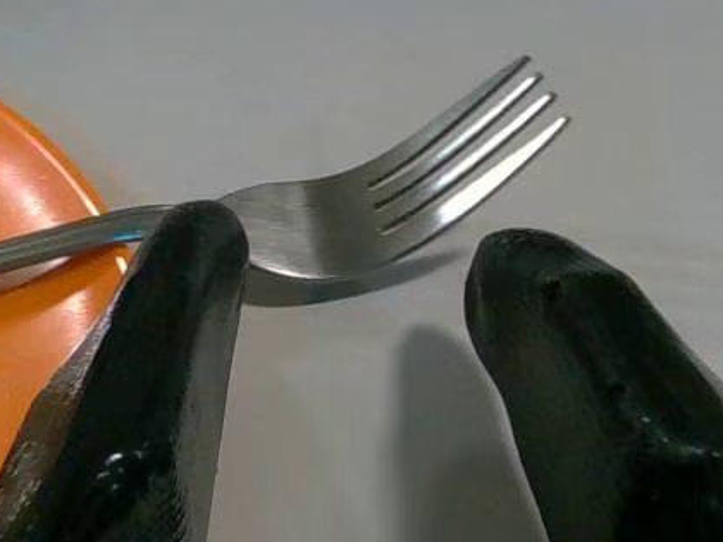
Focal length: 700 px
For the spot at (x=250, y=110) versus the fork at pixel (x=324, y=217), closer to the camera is the fork at pixel (x=324, y=217).
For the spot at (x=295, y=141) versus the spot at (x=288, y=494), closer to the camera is the spot at (x=288, y=494).
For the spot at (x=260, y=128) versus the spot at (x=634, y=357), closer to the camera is the spot at (x=634, y=357).
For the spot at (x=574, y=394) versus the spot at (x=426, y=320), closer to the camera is the spot at (x=574, y=394).
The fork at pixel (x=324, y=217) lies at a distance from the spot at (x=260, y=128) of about 4 centimeters.
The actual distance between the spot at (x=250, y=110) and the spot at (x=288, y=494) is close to 10 centimeters.
